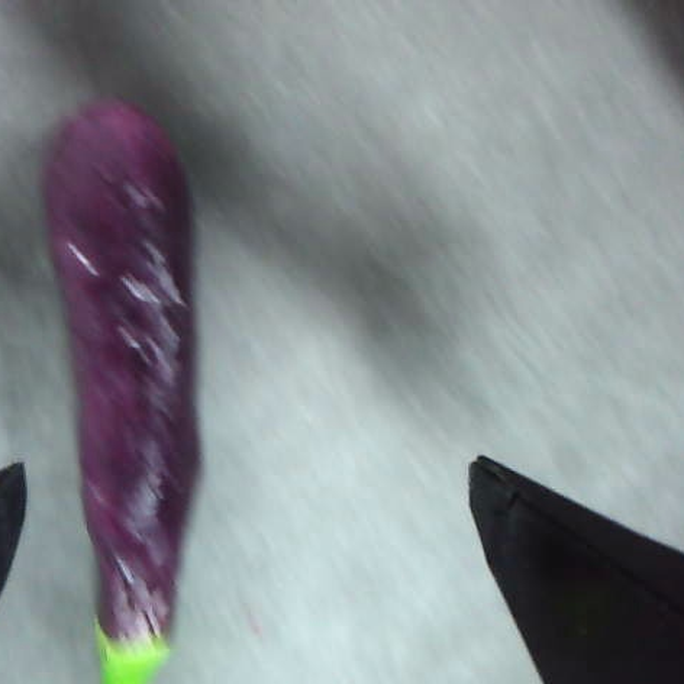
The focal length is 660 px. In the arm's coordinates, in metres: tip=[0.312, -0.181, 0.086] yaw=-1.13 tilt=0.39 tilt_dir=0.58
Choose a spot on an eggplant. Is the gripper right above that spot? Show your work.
Eggplant: pixel (131, 420)
Going straight down, the gripper lands at: (263, 439)
Error right in the image ~ -0.035 m
Error up in the image ~ 0.009 m
Image right, in the arm's axes = (cos(yaw), sin(yaw)) = (cos(-1.13), sin(-1.13)) = (0.427, -0.904)
Image up, in the arm's axes = (-sin(yaw), cos(yaw)) = (0.904, 0.427)
Move = error right * image right + error up * image up = -0.035 * (0.427, -0.904) + 0.009 * (0.904, 0.427) = (-0.007, 0.035) m
Goal = tip + move = (0.312, -0.181) + (-0.007, 0.035) = (0.305, -0.146) m
Length of the move = sqrt((-0.007)**2 + 0.035**2) = 0.036 m
Lined up (within 0.02 m)? 0.036 >= 0.02, so no
